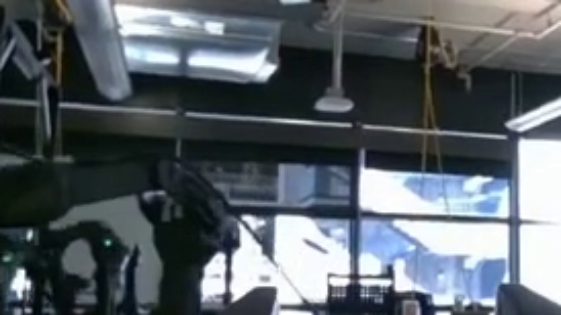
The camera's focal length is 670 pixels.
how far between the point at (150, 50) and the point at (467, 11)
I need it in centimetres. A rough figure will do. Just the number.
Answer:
225
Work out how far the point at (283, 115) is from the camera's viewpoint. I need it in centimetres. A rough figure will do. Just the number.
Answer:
522
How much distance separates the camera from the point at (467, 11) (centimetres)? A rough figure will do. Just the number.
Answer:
459
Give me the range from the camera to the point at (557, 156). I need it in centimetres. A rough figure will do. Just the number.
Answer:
517
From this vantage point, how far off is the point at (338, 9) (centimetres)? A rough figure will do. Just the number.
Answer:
447
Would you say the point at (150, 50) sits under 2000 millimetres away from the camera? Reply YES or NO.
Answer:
NO
